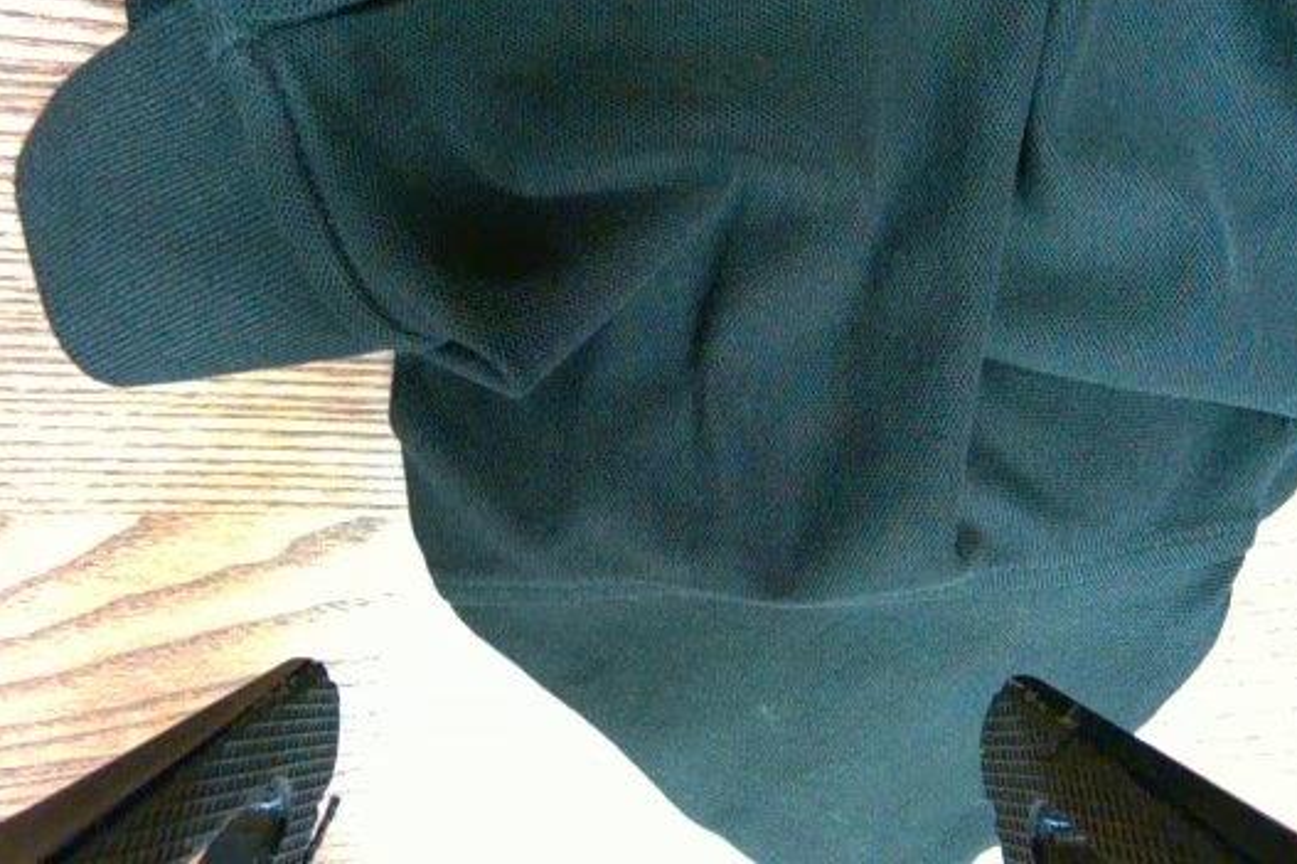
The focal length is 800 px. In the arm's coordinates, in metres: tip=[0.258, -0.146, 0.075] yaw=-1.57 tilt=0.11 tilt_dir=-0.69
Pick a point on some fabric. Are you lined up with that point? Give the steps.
Fabric: at (892, 286)
Spot straight below the gripper: (640, 477)
Gap right in the image ≈ 0.047 m
Gap up in the image ≈ 0.037 m
Image right, in the arm's axes = (cos(yaw), sin(yaw)) = (cos(-1.57), sin(-1.57)) = (0.001, -1.000)
Image up, in the arm's axes = (-sin(yaw), cos(yaw)) = (1.000, 0.001)
Move = gap right · image right + gap up · image up = 0.047 · (0.001, -1.000) + 0.037 · (1.000, 0.001) = (0.037, -0.047) m
Goal = tip + move = (0.258, -0.146) + (0.037, -0.047) = (0.295, -0.193) m
Length of the move = √(0.037² + (-0.047)²) = 0.060 m
Lined up (within 0.02 m)? 0.060 ≥ 0.02, so no
